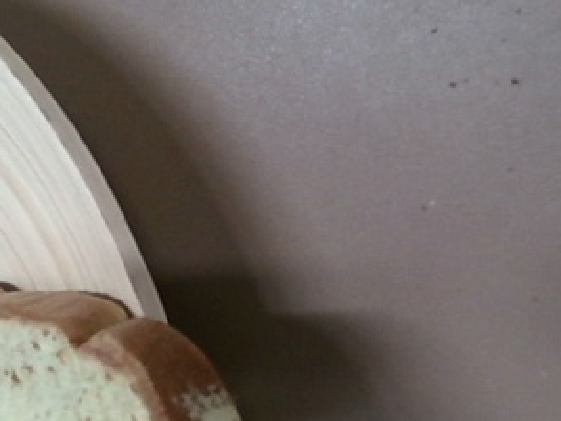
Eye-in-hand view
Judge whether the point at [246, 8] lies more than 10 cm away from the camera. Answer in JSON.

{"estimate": true}

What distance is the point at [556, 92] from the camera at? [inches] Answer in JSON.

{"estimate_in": 6.3}

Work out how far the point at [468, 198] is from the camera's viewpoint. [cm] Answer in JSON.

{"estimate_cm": 17.2}

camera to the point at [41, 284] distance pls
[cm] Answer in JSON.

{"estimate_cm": 20.3}

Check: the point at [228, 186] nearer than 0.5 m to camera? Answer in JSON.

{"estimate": true}

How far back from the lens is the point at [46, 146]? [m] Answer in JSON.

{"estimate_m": 0.185}

